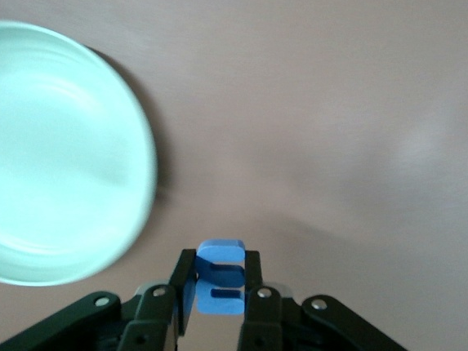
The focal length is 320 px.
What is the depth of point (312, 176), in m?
0.26
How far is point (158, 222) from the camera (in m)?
0.27
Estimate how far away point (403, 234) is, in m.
0.27
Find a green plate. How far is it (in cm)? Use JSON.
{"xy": [67, 169], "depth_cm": 25.5}
